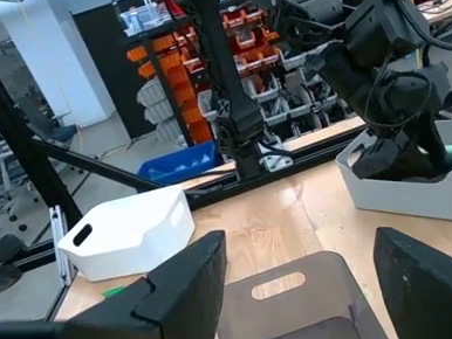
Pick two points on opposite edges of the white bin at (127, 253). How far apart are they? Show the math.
Physical size ≈ 20.5 cm
Edges: (65, 252), (192, 220)
Apparent size = sqrt((192 - 65)^2 + (252 - 220)^2) = 131 px
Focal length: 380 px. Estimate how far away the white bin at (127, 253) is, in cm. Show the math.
Distance from the camera = focal length * physical size / apparent size = 380 * 20.5 / 131 = 59.5 cm
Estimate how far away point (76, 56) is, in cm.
439.1
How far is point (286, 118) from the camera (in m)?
2.42
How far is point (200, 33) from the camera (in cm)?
62.0
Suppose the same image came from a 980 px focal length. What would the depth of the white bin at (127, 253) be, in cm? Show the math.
Distance from the camera = focal length * physical size / apparent size = 980 * 20.5 / 131 = 153.4 cm
